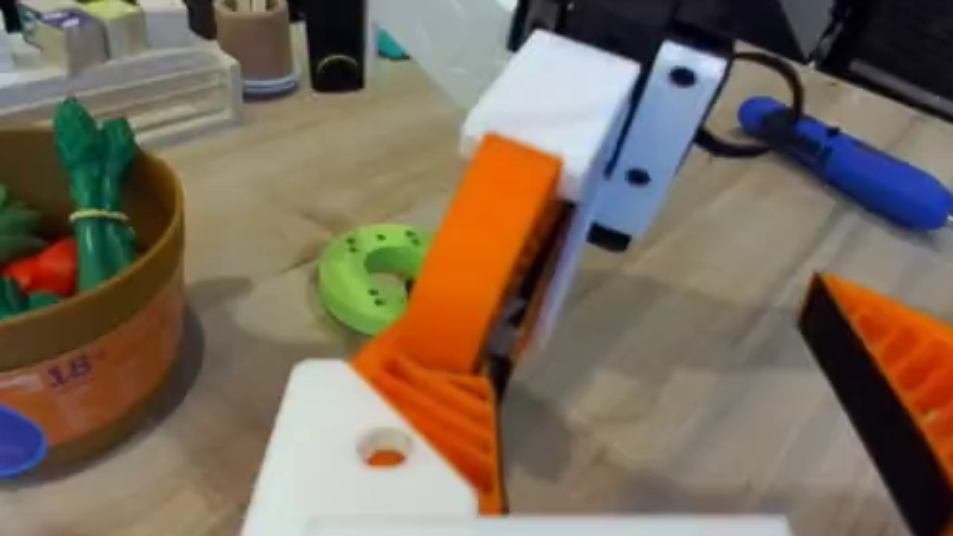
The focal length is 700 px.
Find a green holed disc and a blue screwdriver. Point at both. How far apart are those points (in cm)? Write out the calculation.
Green holed disc: pixel (383, 248), depth ≈ 42.5 cm
Blue screwdriver: pixel (890, 187), depth ≈ 57.3 cm
Gap across the image ≈ 40.1 cm
Depth gap = 57.3 - 42.5 = 14.8 cm
Straight-line distance = √(gap across the image² + depth gap²) = √(40.1² + 14.8²) = 42.7 cm
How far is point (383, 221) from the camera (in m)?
0.478
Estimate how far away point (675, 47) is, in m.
0.189
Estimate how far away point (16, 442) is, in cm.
27.1
